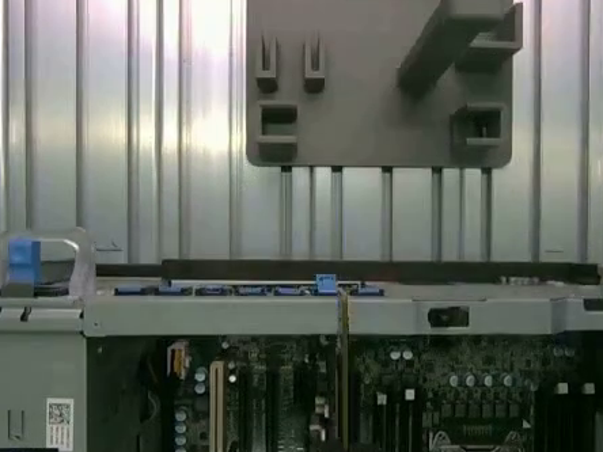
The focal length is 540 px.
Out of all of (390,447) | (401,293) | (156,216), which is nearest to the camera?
(401,293)

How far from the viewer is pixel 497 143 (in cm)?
38.4

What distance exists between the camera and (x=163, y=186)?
16.69 inches

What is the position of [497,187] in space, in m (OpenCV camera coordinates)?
(0.156, -0.030, 0.427)

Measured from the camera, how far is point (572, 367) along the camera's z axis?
0.401 m

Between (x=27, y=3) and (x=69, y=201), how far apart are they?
0.519ft

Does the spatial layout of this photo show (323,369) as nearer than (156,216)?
Yes

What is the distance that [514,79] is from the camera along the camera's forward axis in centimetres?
43.2

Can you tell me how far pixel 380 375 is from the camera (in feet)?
1.304

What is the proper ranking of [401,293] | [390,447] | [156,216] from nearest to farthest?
[401,293] < [390,447] < [156,216]

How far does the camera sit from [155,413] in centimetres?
36.9

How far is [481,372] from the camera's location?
0.401m

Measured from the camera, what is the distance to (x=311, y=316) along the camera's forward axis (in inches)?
9.91

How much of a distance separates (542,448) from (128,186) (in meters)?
0.379

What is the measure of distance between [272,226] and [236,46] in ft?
0.468

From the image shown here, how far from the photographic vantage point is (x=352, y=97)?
0.423 m

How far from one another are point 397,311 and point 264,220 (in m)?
0.192

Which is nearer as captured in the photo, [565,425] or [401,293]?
[401,293]

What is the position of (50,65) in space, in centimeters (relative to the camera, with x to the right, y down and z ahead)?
(-19.5, -12.4, 42.7)

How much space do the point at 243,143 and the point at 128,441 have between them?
0.231 meters

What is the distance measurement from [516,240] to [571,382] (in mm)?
115

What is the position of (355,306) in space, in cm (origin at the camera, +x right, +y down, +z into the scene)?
(2.5, 3.8, 25.2)

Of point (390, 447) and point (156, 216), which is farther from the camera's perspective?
point (156, 216)
